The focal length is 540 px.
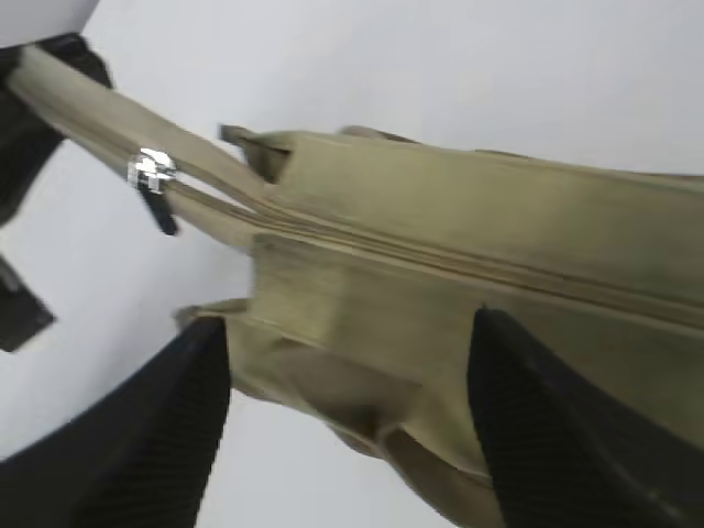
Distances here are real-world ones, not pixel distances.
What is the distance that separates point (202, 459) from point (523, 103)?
361 millimetres

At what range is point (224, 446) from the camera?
39.1 centimetres

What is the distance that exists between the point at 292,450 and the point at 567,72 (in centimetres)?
33.5

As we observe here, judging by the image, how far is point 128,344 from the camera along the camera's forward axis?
0.43 metres

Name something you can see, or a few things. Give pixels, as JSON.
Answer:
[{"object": "slider", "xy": [150, 175]}, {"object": "bag", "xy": [462, 265]}]

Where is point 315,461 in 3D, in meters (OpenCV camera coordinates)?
(-0.027, 0.150, 0.373)

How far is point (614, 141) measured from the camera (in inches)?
14.67

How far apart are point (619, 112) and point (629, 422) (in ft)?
1.16

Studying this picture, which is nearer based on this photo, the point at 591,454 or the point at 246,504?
the point at 591,454

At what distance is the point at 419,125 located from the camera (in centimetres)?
41.6

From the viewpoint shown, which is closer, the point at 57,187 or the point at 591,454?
the point at 591,454

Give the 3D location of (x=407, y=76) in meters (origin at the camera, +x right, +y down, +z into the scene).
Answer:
(0.042, -0.134, 0.433)

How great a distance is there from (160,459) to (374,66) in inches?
16.07

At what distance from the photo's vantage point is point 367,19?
18.27 inches

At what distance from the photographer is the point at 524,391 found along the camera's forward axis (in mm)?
90

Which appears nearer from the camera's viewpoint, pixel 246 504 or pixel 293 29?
pixel 246 504

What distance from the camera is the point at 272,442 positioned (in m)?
0.39

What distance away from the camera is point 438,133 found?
0.41 meters
